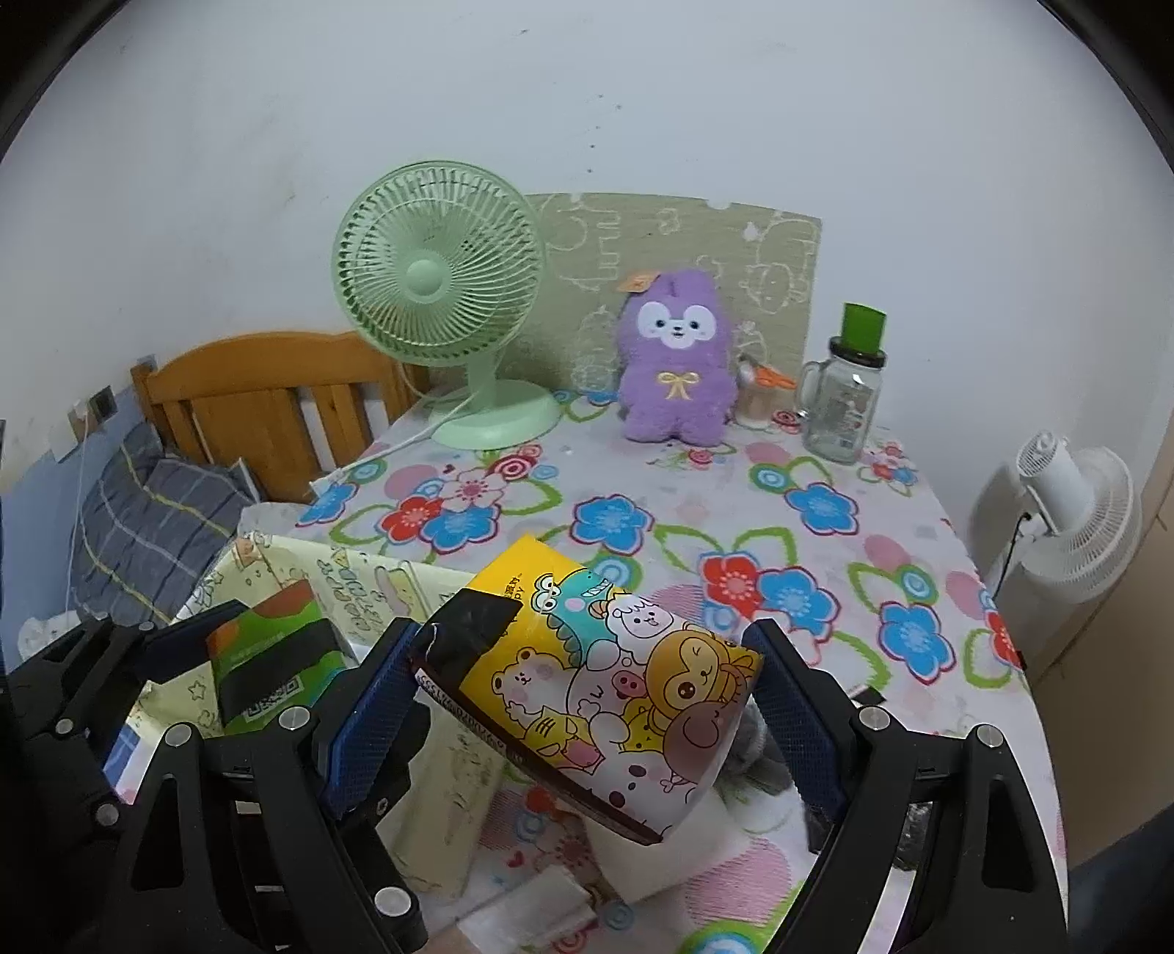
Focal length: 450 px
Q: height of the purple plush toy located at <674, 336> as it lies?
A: 167 mm
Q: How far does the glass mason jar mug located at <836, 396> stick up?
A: 126 mm
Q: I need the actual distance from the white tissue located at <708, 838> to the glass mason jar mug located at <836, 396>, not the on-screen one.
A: 454 mm
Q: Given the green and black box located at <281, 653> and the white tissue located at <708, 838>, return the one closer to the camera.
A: The green and black box
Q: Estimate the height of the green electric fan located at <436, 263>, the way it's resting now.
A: 303 mm
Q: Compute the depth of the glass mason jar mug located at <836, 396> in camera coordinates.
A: 444 mm
